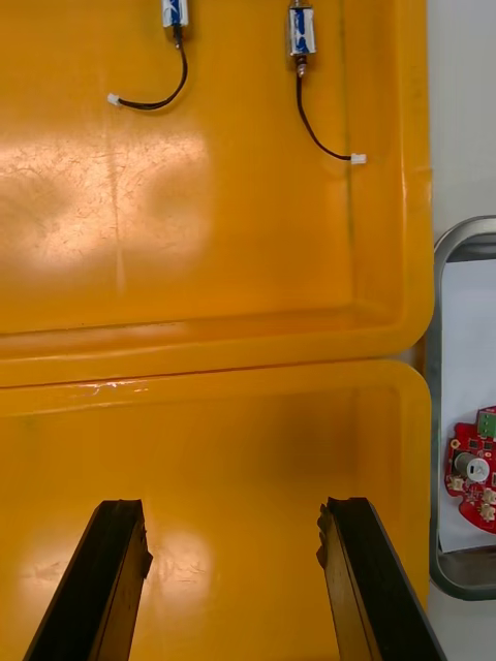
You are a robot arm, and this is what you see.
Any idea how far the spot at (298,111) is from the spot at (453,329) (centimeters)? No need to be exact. 18 cm
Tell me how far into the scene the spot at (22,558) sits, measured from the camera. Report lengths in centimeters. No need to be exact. 28 cm
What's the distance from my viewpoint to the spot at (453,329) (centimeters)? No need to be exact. 28 cm
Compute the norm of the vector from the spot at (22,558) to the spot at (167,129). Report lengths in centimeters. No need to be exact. 31 cm
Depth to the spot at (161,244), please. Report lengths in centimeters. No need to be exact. 26 cm
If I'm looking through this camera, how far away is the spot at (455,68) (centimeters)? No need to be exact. 26 cm
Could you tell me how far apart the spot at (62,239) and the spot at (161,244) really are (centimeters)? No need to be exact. 6 cm
